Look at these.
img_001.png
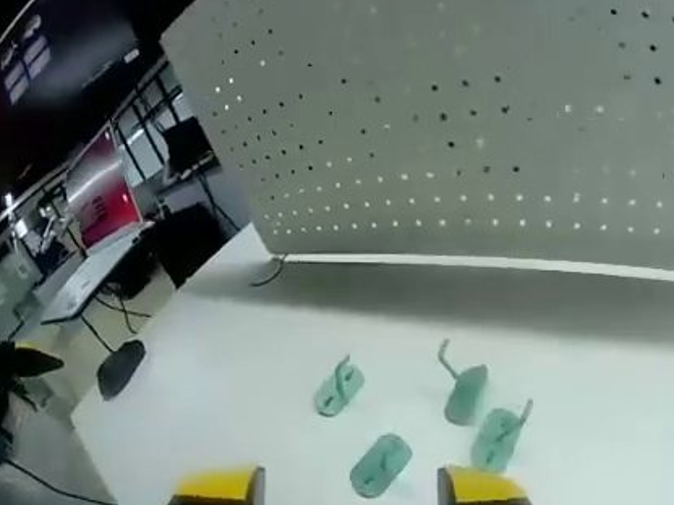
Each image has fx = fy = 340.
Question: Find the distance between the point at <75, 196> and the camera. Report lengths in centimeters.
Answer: 70.9 cm

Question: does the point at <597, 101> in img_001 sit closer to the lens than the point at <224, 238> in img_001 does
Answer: yes

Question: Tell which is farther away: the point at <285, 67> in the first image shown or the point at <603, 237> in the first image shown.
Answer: the point at <285, 67> in the first image shown

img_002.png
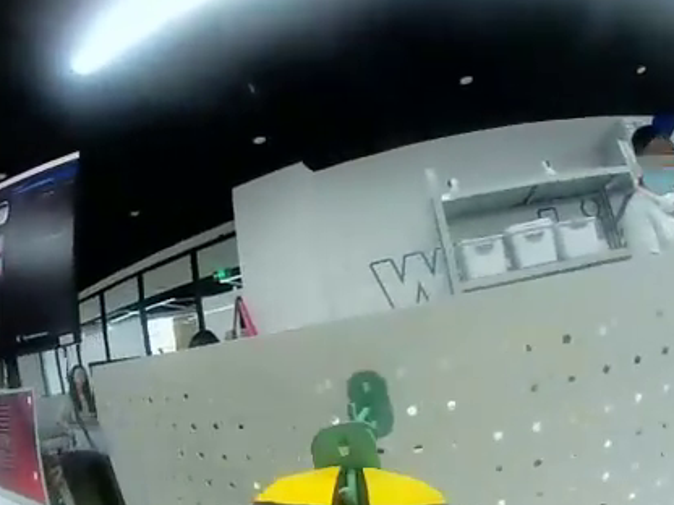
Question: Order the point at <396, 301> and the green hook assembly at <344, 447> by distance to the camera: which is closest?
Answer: the green hook assembly at <344, 447>

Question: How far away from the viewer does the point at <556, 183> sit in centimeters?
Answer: 196.5 cm

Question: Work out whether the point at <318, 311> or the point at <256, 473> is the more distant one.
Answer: the point at <318, 311>

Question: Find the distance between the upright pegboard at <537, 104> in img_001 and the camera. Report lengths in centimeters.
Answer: 20.9 cm

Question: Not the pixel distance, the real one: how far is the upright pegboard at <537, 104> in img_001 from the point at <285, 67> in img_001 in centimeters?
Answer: 22.4 cm

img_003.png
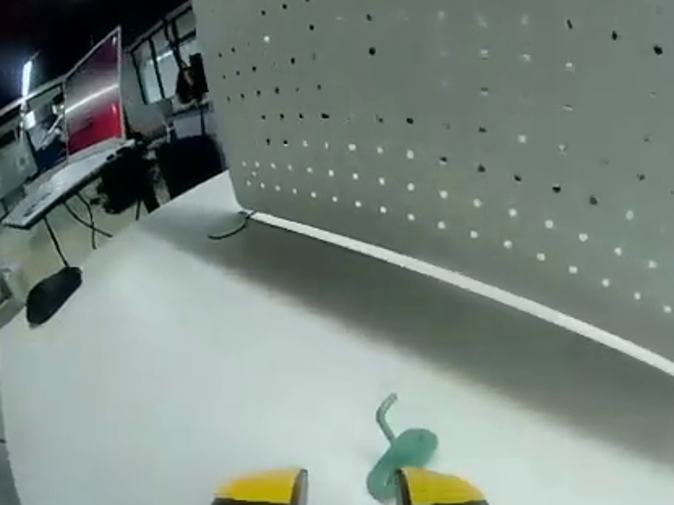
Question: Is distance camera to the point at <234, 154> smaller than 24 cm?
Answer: no

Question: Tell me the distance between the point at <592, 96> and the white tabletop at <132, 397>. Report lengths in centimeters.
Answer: 35.8 cm

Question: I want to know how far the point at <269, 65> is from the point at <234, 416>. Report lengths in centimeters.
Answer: 28.3 cm

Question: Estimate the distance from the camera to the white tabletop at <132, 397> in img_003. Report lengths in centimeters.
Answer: 20.7 cm

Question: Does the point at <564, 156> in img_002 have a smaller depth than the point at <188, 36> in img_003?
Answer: yes

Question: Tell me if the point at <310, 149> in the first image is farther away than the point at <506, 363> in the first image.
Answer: yes

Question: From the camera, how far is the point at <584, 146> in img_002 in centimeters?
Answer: 238.5 cm

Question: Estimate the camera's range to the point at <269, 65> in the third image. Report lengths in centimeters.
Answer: 27.1 cm

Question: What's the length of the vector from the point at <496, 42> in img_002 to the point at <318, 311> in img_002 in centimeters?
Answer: 244.4 cm

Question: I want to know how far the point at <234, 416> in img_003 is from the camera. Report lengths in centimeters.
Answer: 18.9 cm

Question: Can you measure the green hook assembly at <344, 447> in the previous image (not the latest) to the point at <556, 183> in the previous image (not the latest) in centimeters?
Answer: 244.2 cm

